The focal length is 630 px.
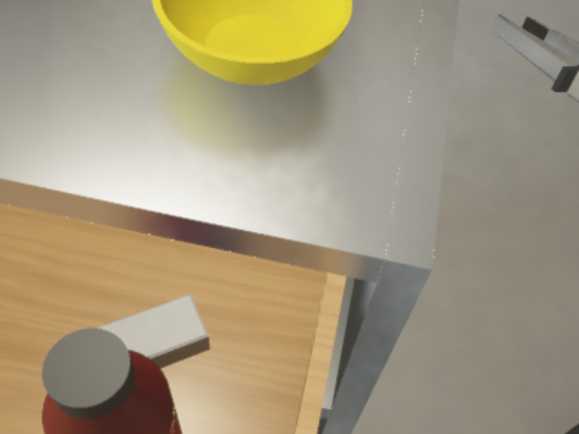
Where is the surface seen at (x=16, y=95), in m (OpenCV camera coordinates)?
(-0.110, -0.049, 0.264)

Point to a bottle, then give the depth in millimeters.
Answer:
(113, 421), 236 millimeters

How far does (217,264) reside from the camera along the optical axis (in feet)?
1.36

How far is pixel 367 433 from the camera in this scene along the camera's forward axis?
713 mm

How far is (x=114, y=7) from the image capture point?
0.30m

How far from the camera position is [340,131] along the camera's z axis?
26.4 centimetres

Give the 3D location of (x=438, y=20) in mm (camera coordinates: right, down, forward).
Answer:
(72, -95, 310)

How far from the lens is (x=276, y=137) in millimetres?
260

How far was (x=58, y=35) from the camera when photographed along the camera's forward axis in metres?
0.29

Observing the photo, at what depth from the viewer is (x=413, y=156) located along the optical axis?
0.847ft

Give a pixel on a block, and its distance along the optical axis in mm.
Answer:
(163, 332), 363 mm

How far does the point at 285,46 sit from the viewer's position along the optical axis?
0.29m

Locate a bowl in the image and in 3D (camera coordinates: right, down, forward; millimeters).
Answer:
[251,7], at (-17, -96, 297)
